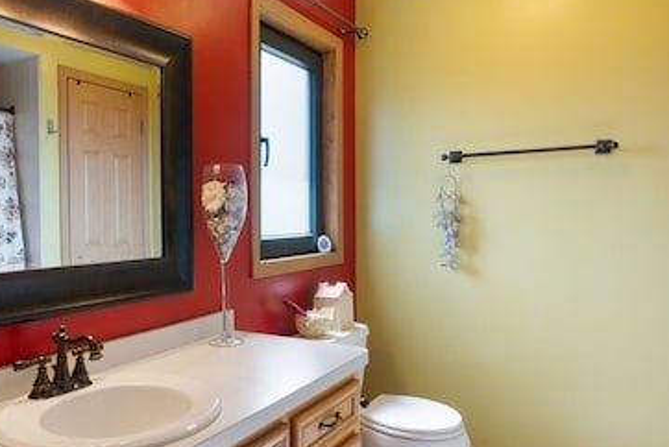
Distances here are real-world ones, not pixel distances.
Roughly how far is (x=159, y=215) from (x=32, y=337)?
521 millimetres

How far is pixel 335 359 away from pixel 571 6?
6.17 ft

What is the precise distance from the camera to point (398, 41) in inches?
107

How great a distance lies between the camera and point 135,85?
1457 millimetres

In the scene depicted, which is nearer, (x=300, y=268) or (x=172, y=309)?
(x=172, y=309)

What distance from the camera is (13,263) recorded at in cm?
111

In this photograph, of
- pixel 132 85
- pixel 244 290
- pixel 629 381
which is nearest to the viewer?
pixel 132 85

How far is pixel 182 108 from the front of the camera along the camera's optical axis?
161 centimetres

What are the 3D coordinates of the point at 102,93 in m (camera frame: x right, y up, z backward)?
(-0.63, 0.35, -1.36)

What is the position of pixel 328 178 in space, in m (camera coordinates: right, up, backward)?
(-0.05, 0.22, -2.64)

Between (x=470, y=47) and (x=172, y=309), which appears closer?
(x=172, y=309)

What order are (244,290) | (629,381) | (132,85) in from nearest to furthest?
(132,85) < (244,290) < (629,381)

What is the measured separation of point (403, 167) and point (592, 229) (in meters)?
0.85

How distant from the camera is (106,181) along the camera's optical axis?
53.6 inches

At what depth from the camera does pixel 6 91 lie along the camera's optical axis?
3.64 feet

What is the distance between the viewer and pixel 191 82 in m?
1.66

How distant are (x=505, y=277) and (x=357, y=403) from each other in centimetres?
121

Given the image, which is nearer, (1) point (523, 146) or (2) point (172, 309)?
(2) point (172, 309)

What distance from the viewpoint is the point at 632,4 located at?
7.65 feet

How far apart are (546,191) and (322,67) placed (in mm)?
1178

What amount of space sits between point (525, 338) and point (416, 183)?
0.86 meters

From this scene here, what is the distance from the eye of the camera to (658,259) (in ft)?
7.59

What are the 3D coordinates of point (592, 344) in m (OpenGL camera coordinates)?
(1.06, -0.51, -2.42)
